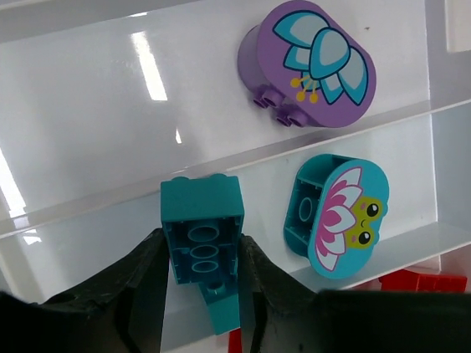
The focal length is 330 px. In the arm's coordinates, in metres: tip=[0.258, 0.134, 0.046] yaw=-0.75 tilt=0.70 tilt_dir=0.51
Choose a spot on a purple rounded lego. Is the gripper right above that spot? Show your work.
Purple rounded lego: at (303, 69)
Where the gripper would land: (203, 240)
Error right in the image ~ 0.044 m
Error up in the image ~ 0.076 m
Image right, in the arm's axes = (cos(yaw), sin(yaw)) = (cos(-0.75), sin(-0.75)) = (0.732, -0.682)
Image up, in the arm's axes = (-sin(yaw), cos(yaw)) = (0.682, 0.732)
Move = error right * image right + error up * image up = 0.044 * (0.732, -0.682) + 0.076 * (0.682, 0.732) = (0.084, 0.026) m
Goal = tip + move = (0.258, 0.134) + (0.084, 0.026) = (0.342, 0.160) m
Length of the move = sqrt(0.084**2 + 0.026**2) = 0.088 m
Lined up (within 0.02 m)? 0.088 >= 0.02, so no
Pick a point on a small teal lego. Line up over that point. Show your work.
Small teal lego: at (338, 205)
Where the gripper would land: (203, 240)
Error right in the image ~ 0.068 m
Error up in the image ~ 0.012 m
Image right, in the arm's axes = (cos(yaw), sin(yaw)) = (cos(-0.75), sin(-0.75)) = (0.732, -0.682)
Image up, in the arm's axes = (-sin(yaw), cos(yaw)) = (0.682, 0.732)
Move = error right * image right + error up * image up = 0.068 * (0.732, -0.682) + 0.012 * (0.682, 0.732) = (0.058, -0.038) m
Goal = tip + move = (0.258, 0.134) + (0.058, -0.038) = (0.316, 0.096) m
Length of the move = sqrt(0.058**2 + (-0.038)**2) = 0.069 m
Already lined up (within 0.02 m)? 0.069 >= 0.02, so no
